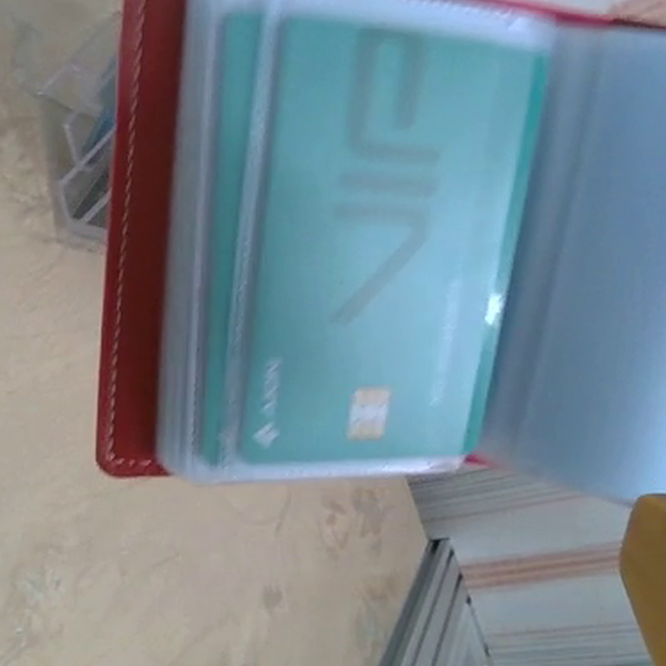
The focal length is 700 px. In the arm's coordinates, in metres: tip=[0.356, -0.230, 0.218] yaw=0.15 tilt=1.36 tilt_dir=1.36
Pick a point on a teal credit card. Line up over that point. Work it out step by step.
Teal credit card: at (388, 231)
Going straight down, the gripper lands: left of the image
Gap right in the image ≈ 0.014 m
Gap up in the image ≈ 0.060 m
Image right, in the arm's axes = (cos(yaw), sin(yaw)) = (cos(0.15), sin(0.15)) = (0.989, 0.149)
Image up, in the arm's axes = (-sin(yaw), cos(yaw)) = (-0.149, 0.989)
Move = gap right × image right + gap up × image up = 0.014 × (0.989, 0.149) + 0.060 × (-0.149, 0.989) = (0.005, 0.061) m
Target = tip + move = (0.356, -0.230) + (0.005, 0.061) = (0.361, -0.169) m
Distance to move = √(0.005² + 0.061²) = 0.061 m
Lined up to begin with (within 0.02 m)? 0.061 ≥ 0.02, so no
